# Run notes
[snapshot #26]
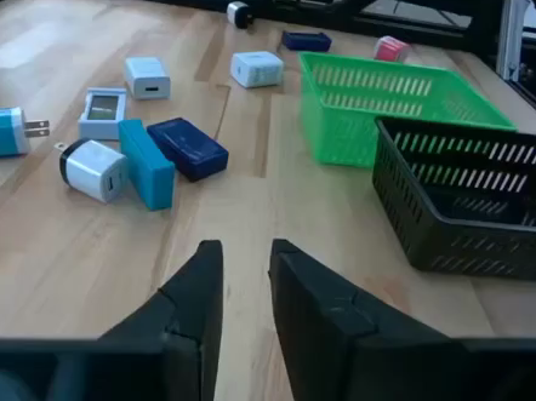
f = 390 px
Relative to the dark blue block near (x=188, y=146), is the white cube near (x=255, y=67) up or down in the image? Up.
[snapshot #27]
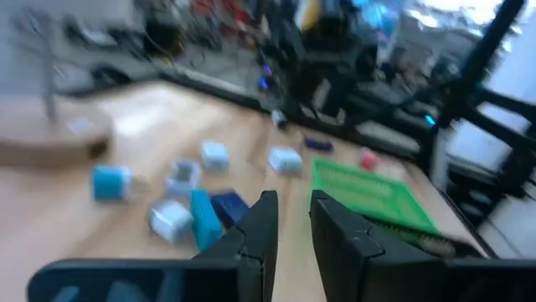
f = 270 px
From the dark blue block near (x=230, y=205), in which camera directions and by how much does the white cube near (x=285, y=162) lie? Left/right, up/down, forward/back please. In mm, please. Right: 73 millimetres, up: 46 millimetres and forward: 136 millimetres.
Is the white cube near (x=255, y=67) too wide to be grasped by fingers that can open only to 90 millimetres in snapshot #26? Nope.
